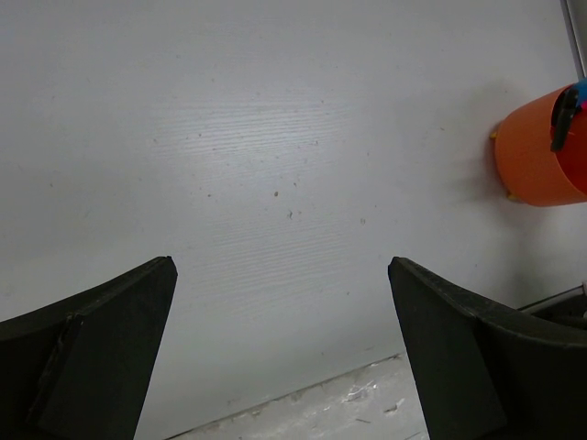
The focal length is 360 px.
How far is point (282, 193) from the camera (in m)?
0.39
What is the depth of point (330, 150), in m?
0.41
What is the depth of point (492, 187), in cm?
49.7
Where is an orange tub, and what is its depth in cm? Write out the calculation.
Position in the image: (543, 178)
Opposite edges: (540, 98), (540, 205)
Span in the image = 205 − 98 = 107 px
Physical span ≈ 13.6 cm
Depth = focal length × physical span ÷ span in the image = 360 × 13.6 ÷ 107 = 45.8 cm
